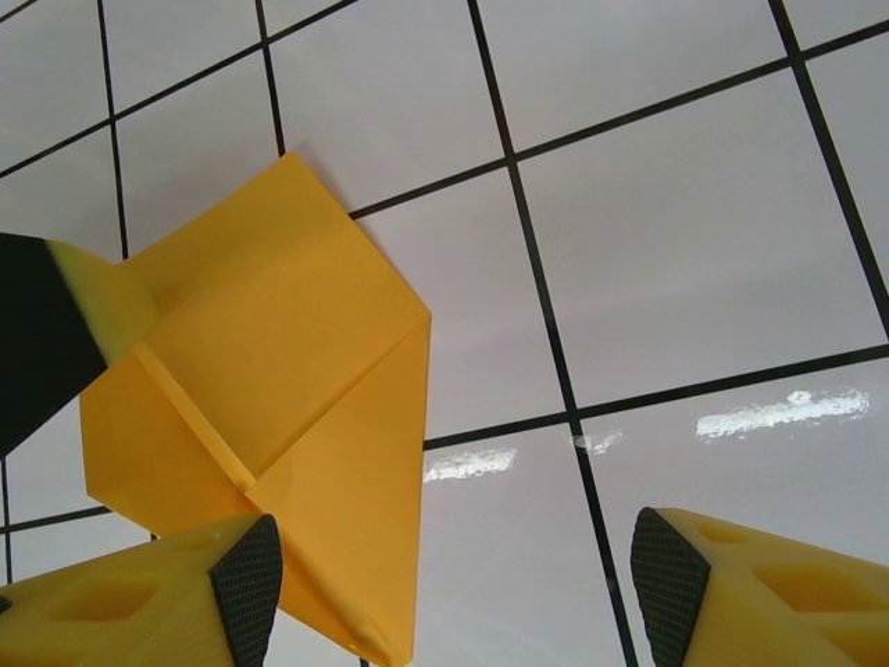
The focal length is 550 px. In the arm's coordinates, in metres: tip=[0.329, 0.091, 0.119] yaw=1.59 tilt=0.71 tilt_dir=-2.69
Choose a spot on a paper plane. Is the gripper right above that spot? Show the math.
Paper plane: at (279, 361)
Where the gripper would land: (560, 482)
Offset right in the picture ≈ -0.104 m
Offset up in the picture ≈ 0.047 m
Picture right, in the arm's axes = (cos(yaw), sin(yaw)) = (cos(1.59), sin(1.59)) = (-0.019, 1.000)
Picture up, in the arm's axes = (-sin(yaw), cos(yaw)) = (-1.000, -0.019)
Move = offset right * picture right + offset up * picture up = -0.104 * (-0.019, 1.000) + 0.047 * (-1.000, -0.019) = (-0.045, -0.105) m
Target = tip + move = (0.329, 0.091) + (-0.045, -0.105) = (0.284, -0.014) m
Distance to move = sqrt((-0.045)^2 + (-0.105)^2) = 0.114 m
Lined up (within 0.02 m)? 0.114 >= 0.02, so no
